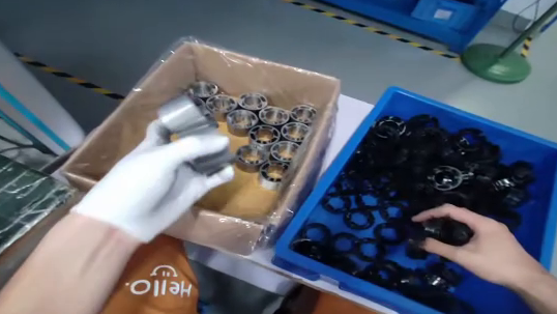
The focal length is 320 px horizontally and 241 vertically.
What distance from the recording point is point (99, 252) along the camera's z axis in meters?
0.224

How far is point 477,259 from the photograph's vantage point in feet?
1.104

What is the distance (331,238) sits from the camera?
0.496 metres

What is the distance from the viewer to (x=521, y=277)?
316mm

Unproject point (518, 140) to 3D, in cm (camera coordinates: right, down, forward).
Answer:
(37.8, -3.1, 51.6)

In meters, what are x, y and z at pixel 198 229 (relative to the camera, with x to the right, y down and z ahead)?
(-0.095, 0.114, 0.369)

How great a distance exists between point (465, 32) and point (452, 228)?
6.924ft

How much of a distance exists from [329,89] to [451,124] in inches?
8.34

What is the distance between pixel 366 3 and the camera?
2.063m

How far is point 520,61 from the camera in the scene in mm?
2118

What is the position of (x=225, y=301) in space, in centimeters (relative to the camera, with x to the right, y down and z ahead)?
(-18.7, 65.5, 103.5)

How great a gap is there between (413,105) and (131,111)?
0.425 m

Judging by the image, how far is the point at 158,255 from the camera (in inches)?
16.73

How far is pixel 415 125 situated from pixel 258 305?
0.952 meters

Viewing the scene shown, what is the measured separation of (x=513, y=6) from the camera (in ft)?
6.548

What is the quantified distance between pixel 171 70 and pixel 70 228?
15.01 inches

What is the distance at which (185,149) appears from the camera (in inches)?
9.79
